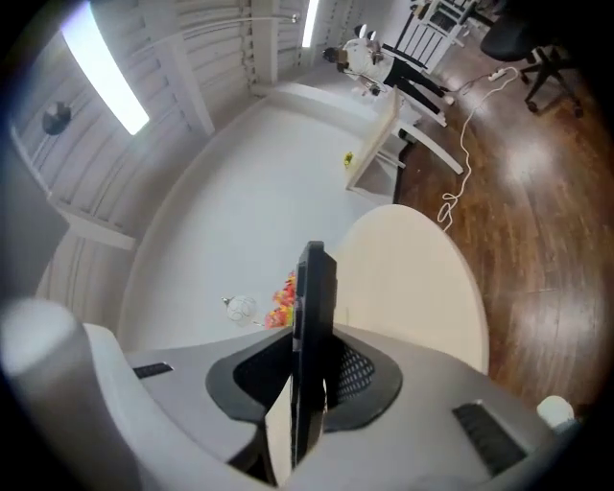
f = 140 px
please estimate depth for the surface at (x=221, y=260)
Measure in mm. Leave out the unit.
1312
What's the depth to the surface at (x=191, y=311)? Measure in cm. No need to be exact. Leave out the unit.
115
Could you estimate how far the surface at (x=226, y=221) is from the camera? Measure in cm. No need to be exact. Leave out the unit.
140
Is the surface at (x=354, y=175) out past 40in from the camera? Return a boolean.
True
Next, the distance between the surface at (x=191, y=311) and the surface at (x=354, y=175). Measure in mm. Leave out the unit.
2228
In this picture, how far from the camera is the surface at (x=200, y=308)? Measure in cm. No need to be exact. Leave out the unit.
118
